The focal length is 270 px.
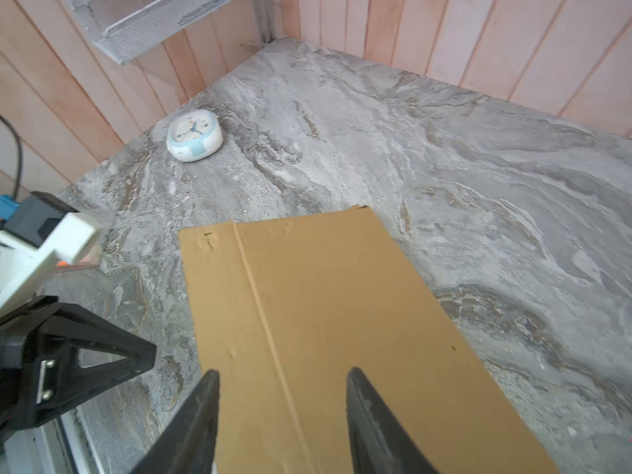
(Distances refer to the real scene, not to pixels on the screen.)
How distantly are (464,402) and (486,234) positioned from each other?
20.7cm

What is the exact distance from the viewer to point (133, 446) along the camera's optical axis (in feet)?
0.827

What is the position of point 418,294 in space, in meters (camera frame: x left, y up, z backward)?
(-0.092, -0.050, -0.262)

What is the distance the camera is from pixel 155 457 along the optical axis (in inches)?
2.23

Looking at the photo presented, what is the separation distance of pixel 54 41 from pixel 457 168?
684mm

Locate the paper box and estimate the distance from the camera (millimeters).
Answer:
(331, 328), 206 millimeters

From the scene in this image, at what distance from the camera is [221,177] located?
429 millimetres

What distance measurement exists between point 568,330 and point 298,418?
0.938 ft

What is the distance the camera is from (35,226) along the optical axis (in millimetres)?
157

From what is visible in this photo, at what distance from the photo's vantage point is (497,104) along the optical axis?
0.466m

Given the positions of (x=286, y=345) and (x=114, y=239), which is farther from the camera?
(x=114, y=239)

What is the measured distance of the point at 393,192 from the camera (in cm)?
39.0

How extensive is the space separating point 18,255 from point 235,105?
1.498 feet

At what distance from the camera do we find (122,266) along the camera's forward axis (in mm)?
354

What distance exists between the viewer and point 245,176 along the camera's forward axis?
42.5 cm

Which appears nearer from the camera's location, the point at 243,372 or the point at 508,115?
the point at 243,372

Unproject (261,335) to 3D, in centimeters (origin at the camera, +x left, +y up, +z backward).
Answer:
(3.9, -6.5, -18.5)

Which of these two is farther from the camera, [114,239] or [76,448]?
[114,239]
